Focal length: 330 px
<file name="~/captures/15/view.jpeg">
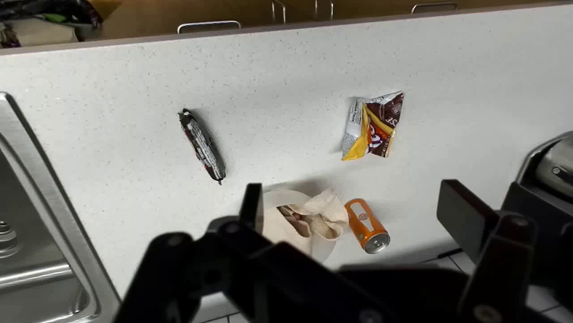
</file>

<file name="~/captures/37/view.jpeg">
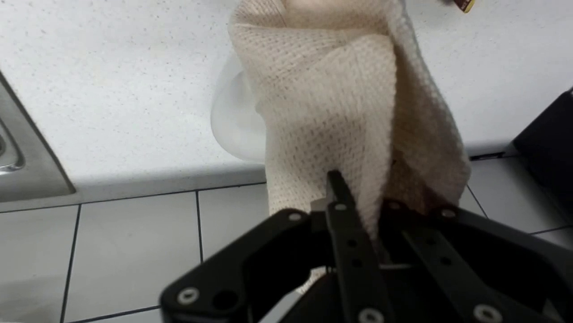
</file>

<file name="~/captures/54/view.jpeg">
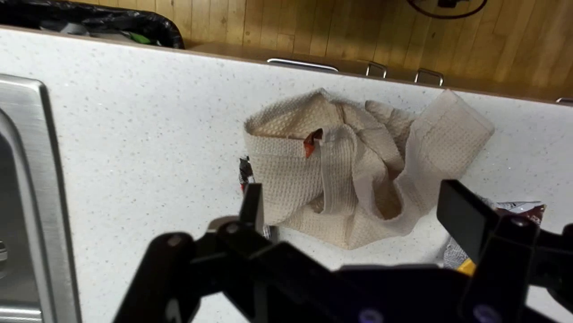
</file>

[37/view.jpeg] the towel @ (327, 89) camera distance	143 mm
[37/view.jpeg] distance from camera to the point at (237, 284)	86 mm
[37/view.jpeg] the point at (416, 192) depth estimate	145 mm
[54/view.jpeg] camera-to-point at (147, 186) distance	364 mm
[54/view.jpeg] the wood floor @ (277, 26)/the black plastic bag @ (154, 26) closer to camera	the black plastic bag
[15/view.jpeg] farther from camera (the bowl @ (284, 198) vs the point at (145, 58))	the bowl @ (284, 198)
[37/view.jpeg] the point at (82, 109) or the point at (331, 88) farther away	the point at (82, 109)
